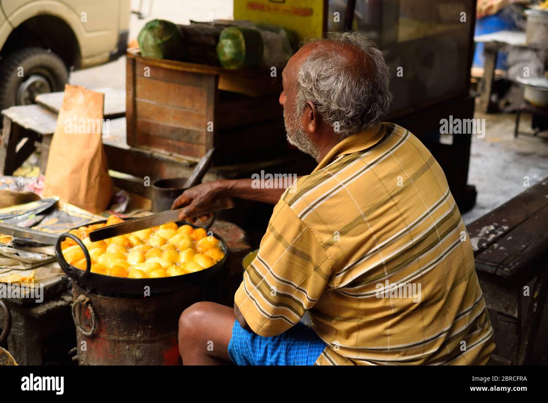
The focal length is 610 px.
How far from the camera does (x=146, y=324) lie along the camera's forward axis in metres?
3.05

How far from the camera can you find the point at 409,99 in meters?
5.71

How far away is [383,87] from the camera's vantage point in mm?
2105

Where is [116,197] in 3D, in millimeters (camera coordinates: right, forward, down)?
(-1210, 4664, -31)

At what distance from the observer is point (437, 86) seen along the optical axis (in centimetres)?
606

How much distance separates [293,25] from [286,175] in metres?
1.27

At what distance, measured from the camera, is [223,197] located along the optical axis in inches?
124

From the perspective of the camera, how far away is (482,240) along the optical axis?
139 inches

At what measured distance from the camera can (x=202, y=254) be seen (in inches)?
127

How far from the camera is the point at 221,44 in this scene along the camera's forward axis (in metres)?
4.29

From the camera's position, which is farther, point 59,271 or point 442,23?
point 442,23

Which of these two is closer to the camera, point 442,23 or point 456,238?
point 456,238

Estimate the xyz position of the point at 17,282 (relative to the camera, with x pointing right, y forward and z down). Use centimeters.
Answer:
(-140, 331, 44)

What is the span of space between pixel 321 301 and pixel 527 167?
20.5ft

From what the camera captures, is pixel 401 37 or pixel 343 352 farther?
pixel 401 37

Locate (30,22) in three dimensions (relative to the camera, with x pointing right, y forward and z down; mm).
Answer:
(-2732, 6797, -2004)

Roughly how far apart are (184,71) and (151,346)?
2.04 m

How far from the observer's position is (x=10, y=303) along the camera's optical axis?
3307mm

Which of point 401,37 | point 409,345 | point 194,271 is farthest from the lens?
point 401,37

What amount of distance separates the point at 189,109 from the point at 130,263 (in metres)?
1.52

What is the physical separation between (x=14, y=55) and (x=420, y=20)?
427cm

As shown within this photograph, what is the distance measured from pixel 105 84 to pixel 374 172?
9040 millimetres
